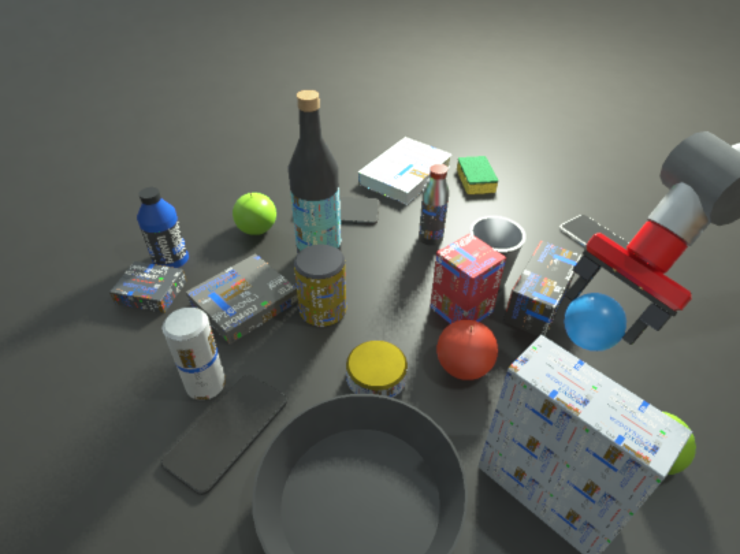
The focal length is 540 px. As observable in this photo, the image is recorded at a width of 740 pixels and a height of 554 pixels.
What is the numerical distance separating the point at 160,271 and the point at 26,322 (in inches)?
8.07

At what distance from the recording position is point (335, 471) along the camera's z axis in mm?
661

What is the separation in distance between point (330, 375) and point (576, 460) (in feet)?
1.18

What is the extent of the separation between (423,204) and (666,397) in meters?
0.47

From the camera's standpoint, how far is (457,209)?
1.05 metres

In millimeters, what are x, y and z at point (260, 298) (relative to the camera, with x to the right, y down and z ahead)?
(-169, 34, 833)

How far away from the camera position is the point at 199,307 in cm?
82.8

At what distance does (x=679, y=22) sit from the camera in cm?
185.5

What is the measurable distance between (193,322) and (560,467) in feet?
1.47

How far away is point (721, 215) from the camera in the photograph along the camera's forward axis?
0.55 metres

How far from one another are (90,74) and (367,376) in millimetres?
1256

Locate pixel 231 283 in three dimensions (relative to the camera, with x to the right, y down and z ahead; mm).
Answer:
(-218, 11, 856)

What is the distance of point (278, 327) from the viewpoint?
83.1 cm

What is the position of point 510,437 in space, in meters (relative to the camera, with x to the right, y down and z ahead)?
(0.153, 0.174, 0.584)

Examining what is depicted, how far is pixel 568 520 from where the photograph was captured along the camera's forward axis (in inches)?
22.96

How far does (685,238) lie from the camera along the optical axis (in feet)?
1.82

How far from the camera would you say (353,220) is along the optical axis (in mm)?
1010
